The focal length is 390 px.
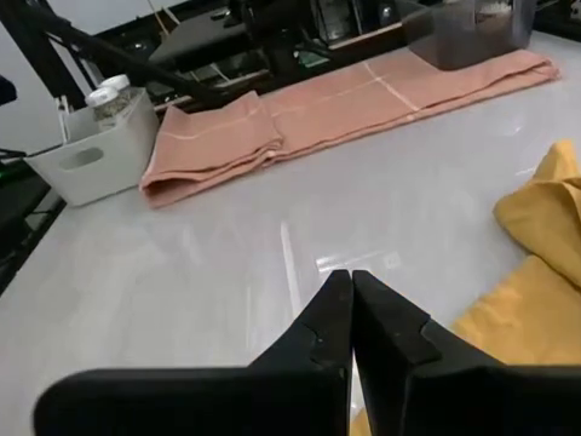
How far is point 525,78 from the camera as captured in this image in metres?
0.433

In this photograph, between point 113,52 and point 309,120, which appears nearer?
point 309,120

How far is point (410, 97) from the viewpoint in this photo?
487 millimetres

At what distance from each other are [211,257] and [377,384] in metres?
0.296

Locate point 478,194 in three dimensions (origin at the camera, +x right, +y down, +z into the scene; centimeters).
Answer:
(15.4, -1.9, 31.1)

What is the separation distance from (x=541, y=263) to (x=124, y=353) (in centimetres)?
29.3

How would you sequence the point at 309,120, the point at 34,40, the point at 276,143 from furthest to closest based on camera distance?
the point at 34,40, the point at 309,120, the point at 276,143

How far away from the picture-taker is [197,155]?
53.4 cm

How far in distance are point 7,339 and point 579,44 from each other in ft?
2.297

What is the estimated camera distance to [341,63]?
0.686m

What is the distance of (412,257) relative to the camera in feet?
0.920

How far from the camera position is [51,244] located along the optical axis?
19.16 inches

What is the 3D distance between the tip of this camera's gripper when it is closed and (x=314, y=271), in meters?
0.194

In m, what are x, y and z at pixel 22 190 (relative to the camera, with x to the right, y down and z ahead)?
(-0.456, -0.046, 0.699)

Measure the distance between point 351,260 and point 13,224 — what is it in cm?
51.5

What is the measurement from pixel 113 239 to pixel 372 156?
0.297 m

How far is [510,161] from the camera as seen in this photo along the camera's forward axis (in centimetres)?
33.0

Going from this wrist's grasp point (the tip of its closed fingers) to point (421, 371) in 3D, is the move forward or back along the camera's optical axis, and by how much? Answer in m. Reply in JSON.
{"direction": "back", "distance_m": 0.053}

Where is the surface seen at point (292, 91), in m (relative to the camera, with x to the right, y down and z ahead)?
(0.004, -0.206, 0.642)

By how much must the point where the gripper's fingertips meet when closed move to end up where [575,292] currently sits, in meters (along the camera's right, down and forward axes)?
(0.139, 0.022, 0.097)

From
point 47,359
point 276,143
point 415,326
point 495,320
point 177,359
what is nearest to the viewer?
point 415,326

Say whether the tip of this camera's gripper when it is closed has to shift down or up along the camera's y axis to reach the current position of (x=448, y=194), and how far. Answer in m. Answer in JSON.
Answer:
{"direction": "up", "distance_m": 0.039}

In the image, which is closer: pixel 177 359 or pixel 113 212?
pixel 177 359

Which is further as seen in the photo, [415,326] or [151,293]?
[151,293]

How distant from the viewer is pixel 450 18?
48.1 cm

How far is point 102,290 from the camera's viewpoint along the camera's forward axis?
0.374 metres

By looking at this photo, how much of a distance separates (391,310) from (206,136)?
557mm
